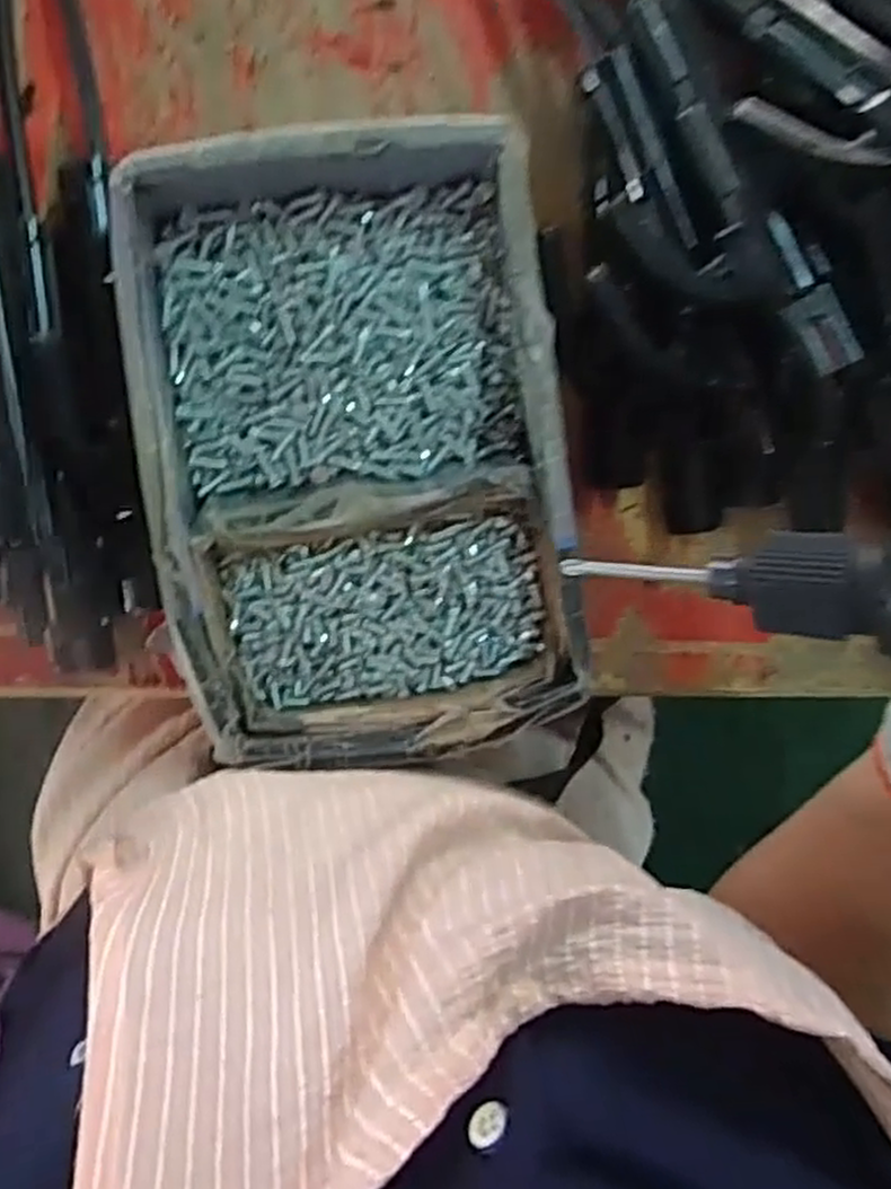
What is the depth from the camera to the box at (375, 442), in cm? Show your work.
Edge pixels: (309, 125), (391, 766)
Physical size parallel to the image plane ≈ 28.3 cm
Size in pixels = √((391 - 309)² + (766 - 125)²) = 646 px
Focal length ≈ 860 px
Distance = focal length × physical size / size in pixels = 860 × 28.3 / 646 = 37.7 cm
